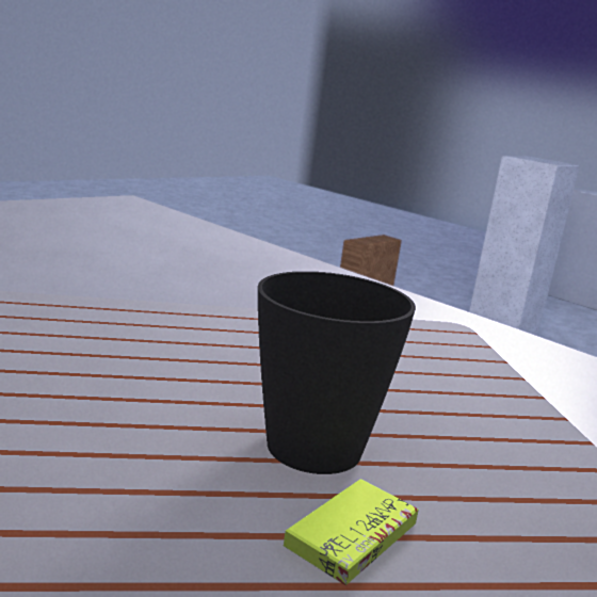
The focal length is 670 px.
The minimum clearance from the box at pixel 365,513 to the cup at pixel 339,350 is 15 millimeters.
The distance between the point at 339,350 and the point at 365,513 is 65 millimeters.
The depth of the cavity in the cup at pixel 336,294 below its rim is 76 millimeters.
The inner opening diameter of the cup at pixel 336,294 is 67 millimeters.
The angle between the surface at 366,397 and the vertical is 10 degrees.
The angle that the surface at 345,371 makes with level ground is 82 degrees.
